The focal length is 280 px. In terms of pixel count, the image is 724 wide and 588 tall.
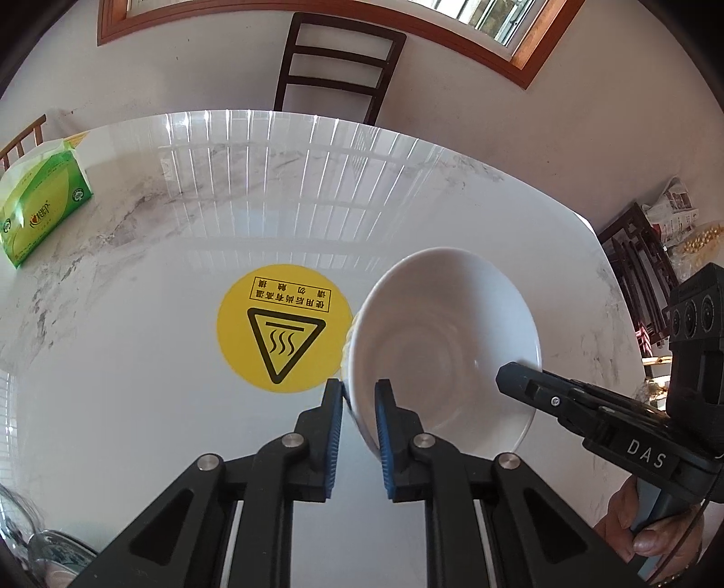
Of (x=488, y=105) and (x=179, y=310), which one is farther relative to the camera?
(x=488, y=105)

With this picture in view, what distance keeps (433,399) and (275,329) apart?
0.12 m

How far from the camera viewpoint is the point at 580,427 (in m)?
0.09

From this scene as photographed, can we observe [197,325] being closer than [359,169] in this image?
Yes

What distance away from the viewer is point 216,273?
192 mm

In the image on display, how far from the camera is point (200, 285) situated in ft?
0.60

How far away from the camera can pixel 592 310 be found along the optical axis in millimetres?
327

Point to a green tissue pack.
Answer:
[40, 208]

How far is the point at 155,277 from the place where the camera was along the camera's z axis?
17.5cm

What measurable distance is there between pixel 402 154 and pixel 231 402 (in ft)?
1.17

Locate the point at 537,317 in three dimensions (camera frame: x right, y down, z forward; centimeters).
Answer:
(20.7, 0.5, 27.1)

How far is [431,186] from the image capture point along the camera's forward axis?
0.32 meters

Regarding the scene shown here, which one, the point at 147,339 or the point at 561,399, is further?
the point at 147,339

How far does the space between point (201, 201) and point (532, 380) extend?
29.3 cm

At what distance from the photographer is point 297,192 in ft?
0.82

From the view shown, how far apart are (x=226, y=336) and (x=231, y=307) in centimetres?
2.2

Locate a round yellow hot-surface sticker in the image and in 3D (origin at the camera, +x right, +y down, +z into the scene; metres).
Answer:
(285, 327), at (-0.050, 0.010, 0.190)

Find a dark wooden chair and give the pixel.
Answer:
(335, 63)

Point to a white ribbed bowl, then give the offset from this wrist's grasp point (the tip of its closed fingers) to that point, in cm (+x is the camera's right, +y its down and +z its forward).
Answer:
(444, 343), offset (5.5, -1.5, 3.9)

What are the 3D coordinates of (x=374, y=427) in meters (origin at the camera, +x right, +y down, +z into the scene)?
(0.007, 0.047, 0.106)

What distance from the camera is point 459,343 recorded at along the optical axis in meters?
0.17

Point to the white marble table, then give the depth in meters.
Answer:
(135, 407), 0.134 meters
